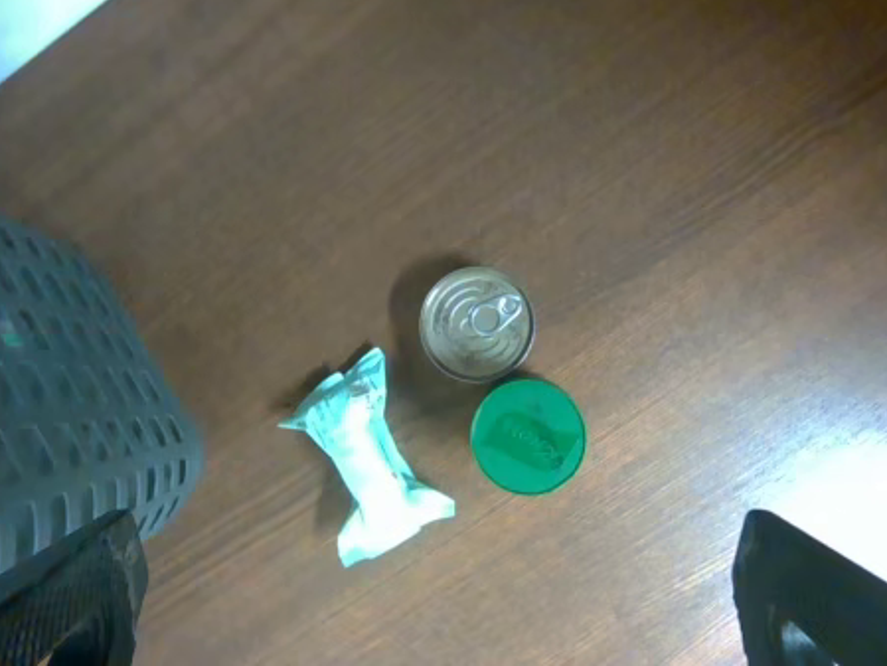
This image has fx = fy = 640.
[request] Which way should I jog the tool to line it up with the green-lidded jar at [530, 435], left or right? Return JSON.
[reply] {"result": "right"}
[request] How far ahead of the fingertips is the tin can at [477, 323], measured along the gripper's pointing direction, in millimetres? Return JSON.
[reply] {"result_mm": 311}
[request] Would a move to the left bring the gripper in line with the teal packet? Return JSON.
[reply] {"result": true}
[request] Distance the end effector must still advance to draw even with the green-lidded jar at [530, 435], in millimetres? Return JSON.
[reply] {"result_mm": 229}
